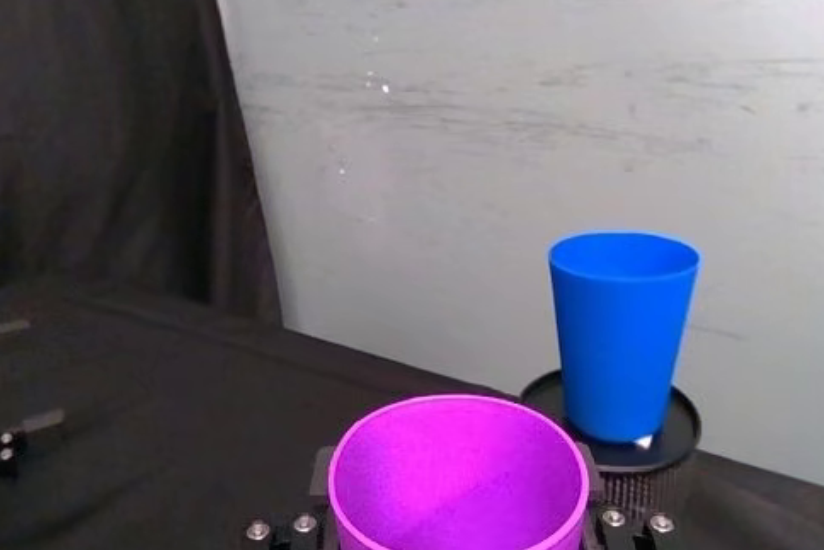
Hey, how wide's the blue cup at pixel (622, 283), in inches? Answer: roughly 2.0 inches
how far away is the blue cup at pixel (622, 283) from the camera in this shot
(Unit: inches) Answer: That's 10.4 inches.
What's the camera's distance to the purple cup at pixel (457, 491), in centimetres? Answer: Roughly 16.3 centimetres from the viewpoint.
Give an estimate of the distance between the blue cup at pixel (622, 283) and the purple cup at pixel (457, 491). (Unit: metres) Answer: Looks like 0.134 metres.
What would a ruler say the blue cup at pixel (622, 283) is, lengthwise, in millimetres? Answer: Somewhere around 97 millimetres.
